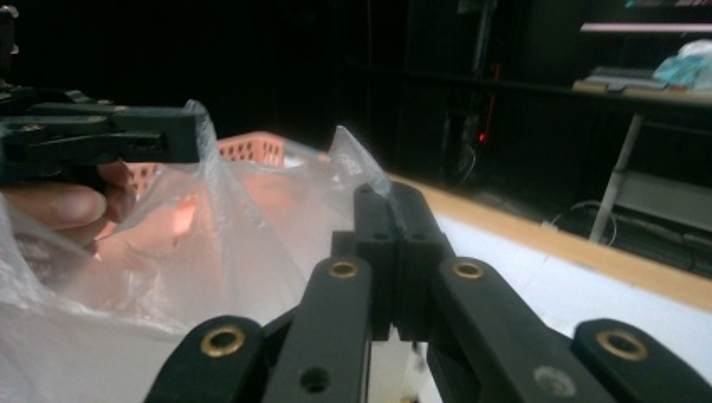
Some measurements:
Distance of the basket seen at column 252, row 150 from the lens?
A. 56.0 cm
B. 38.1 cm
A
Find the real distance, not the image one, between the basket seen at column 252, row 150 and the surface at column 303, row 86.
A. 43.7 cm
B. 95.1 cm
B
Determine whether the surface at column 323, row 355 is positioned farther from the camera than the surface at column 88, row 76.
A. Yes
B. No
B
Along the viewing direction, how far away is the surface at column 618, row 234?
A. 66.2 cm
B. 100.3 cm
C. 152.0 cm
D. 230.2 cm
C
